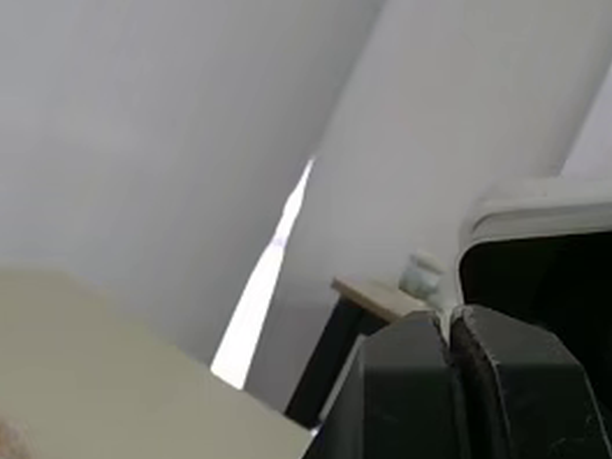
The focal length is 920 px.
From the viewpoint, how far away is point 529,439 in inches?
2.57

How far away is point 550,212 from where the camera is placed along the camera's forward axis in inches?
6.27

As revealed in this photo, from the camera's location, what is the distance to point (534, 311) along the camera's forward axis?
16.2 centimetres

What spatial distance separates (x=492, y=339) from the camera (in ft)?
0.262
